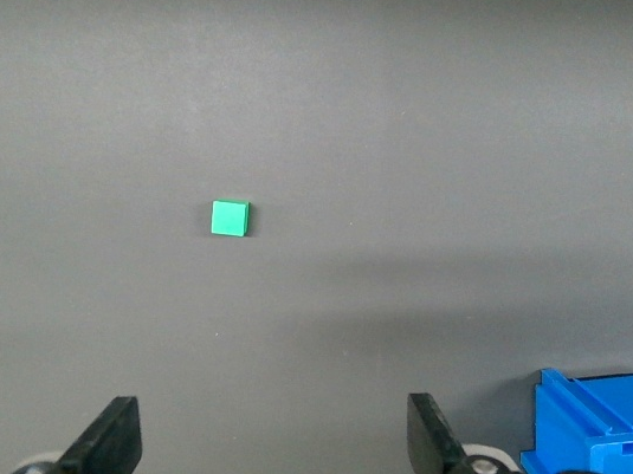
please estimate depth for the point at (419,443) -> 133 mm.
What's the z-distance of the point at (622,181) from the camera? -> 540 mm.
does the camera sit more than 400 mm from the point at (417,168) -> Yep.
